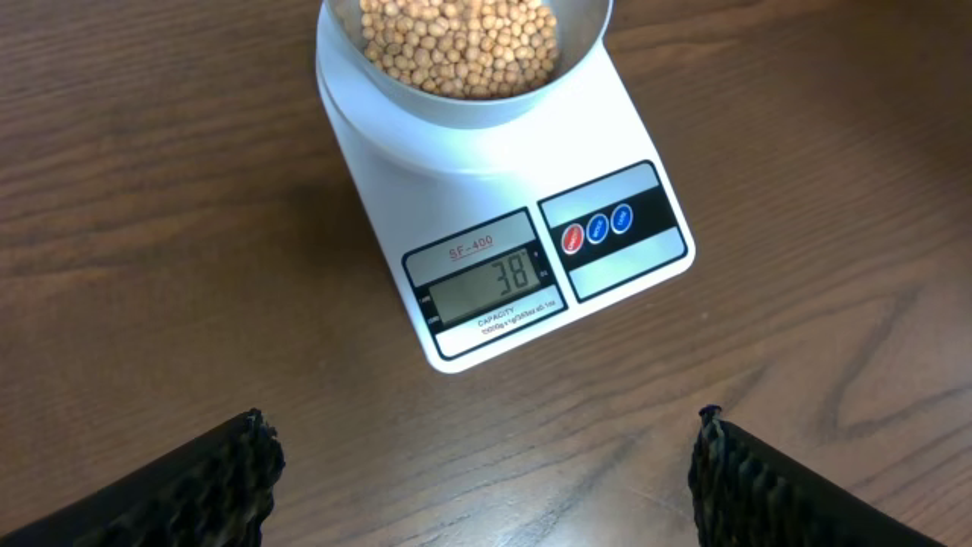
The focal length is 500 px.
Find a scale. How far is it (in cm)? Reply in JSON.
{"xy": [501, 198], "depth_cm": 24.5}
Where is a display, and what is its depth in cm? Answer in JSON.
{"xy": [489, 277], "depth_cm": 24.1}
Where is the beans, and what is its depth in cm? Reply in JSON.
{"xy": [454, 37], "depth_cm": 22.3}
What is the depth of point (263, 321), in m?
0.242
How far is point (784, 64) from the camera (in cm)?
30.9
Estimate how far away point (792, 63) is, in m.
0.310
